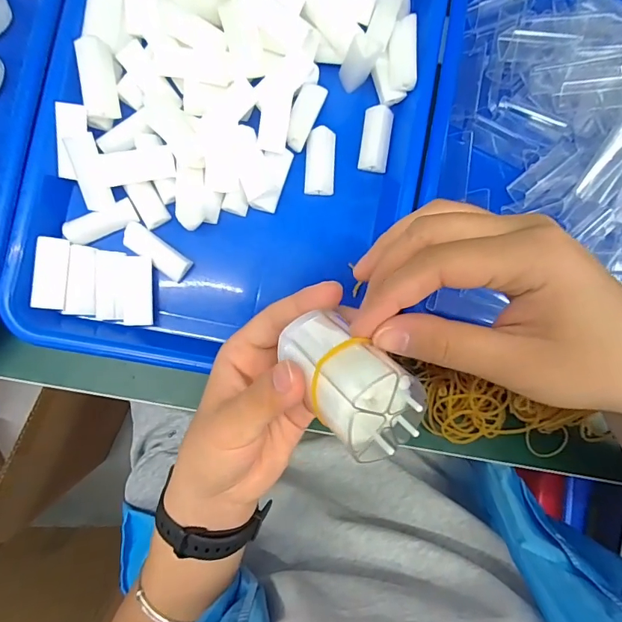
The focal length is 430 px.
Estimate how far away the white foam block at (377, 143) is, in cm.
31.8
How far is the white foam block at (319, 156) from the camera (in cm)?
31.0
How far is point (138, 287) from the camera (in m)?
0.281
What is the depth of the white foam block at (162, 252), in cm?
29.1
